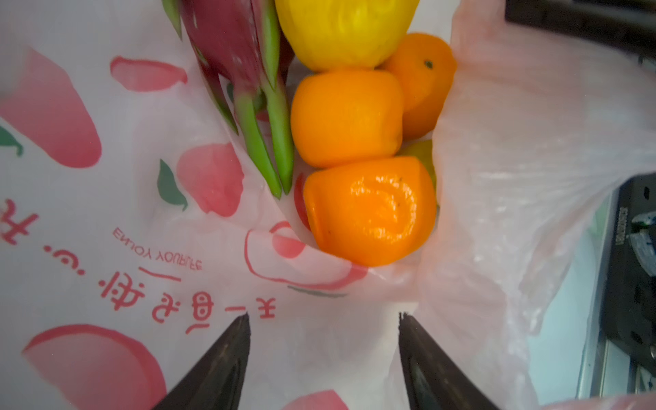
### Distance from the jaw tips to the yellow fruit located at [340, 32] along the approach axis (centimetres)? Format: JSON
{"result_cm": 6.1}

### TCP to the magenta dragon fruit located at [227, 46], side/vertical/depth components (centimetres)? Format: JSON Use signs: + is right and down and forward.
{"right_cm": -5.6, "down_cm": -10.2, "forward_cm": 9.2}

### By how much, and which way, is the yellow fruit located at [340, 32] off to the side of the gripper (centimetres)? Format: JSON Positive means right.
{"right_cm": 0.7}

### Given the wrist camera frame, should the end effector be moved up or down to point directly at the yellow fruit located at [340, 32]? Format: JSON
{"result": "up"}

